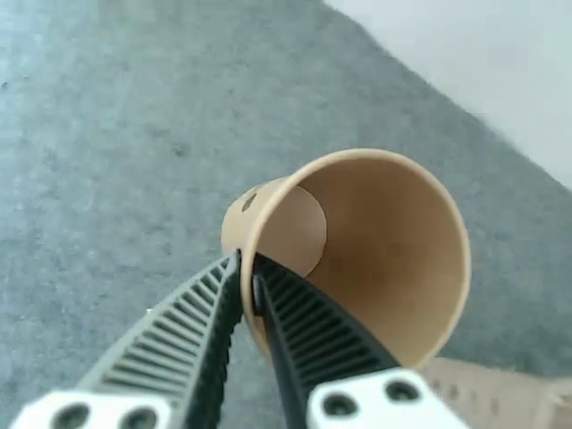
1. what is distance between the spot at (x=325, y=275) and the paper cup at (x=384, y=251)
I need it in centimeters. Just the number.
4.5
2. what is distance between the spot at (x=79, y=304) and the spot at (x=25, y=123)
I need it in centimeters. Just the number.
13.9
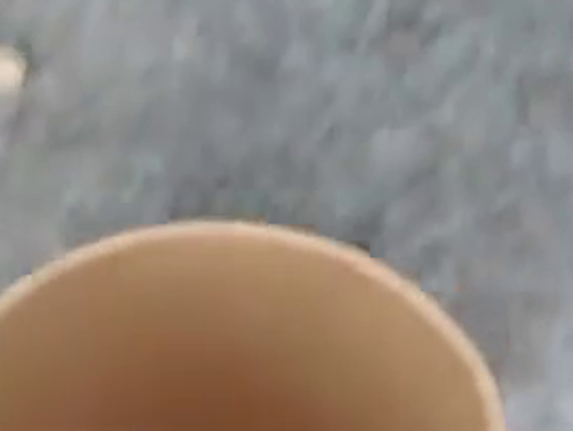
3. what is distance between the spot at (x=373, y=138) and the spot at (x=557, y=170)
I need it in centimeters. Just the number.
3.1
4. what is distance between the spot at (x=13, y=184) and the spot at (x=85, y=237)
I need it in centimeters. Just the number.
1.6
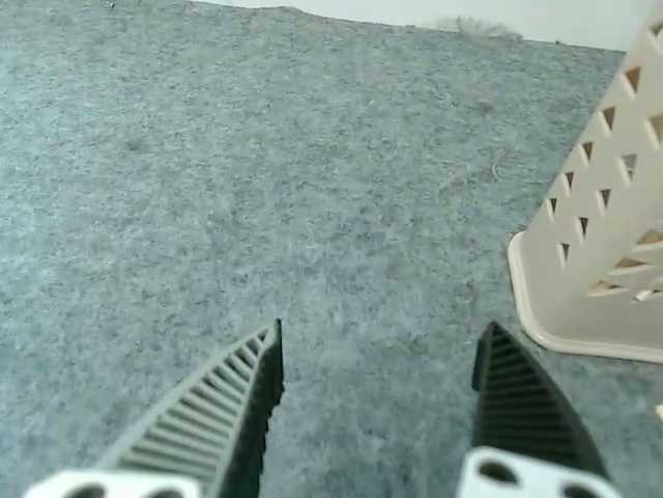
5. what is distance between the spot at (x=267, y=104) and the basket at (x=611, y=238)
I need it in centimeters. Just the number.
22.2
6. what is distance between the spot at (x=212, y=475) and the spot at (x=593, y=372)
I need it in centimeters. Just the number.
18.3
